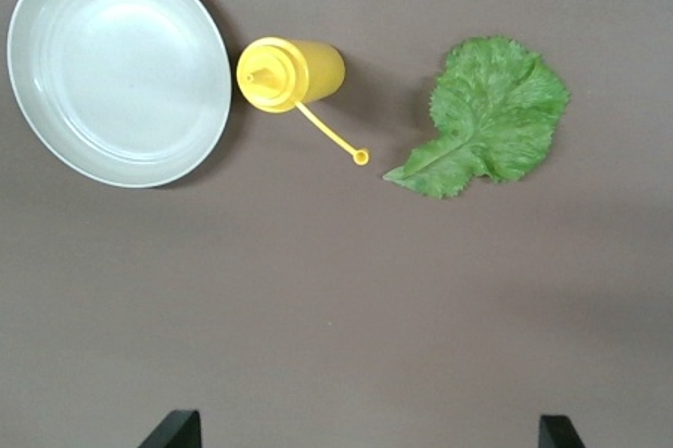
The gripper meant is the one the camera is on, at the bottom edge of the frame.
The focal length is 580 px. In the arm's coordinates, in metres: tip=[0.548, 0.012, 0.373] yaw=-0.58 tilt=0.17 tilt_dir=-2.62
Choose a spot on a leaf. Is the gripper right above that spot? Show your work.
Leaf: pixel (496, 103)
Going straight down, the gripper lands at: (428, 177)
Error right in the image: about 0.058 m
Error up in the image: about 0.066 m
Image right, in the arm's axes = (cos(yaw), sin(yaw)) = (cos(-0.58), sin(-0.58)) = (0.836, -0.548)
Image up, in the arm's axes = (-sin(yaw), cos(yaw)) = (0.548, 0.836)
Move = error right * image right + error up * image up = 0.058 * (0.836, -0.548) + 0.066 * (0.548, 0.836) = (0.085, 0.023) m
Goal = tip + move = (0.548, 0.012) + (0.085, 0.023) = (0.633, 0.035) m
Distance to move = sqrt(0.085^2 + 0.023^2) = 0.088 m
Lined up (within 0.02 m)? 0.088 >= 0.02, so no
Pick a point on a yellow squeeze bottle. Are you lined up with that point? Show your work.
Yellow squeeze bottle: pixel (285, 75)
Going straight down, the gripper lands at: (428, 177)
Error right in the image: about -0.084 m
Error up in the image: about 0.093 m
Image right, in the arm's axes = (cos(yaw), sin(yaw)) = (cos(-0.58), sin(-0.58)) = (0.836, -0.548)
Image up, in the arm's axes = (-sin(yaw), cos(yaw)) = (0.548, 0.836)
Move = error right * image right + error up * image up = -0.084 * (0.836, -0.548) + 0.093 * (0.548, 0.836) = (-0.019, 0.124) m
Goal = tip + move = (0.548, 0.012) + (-0.019, 0.124) = (0.529, 0.136) m
Distance to move = sqrt((-0.019)^2 + 0.124^2) = 0.125 m
Lined up (within 0.02 m)? 0.125 >= 0.02, so no
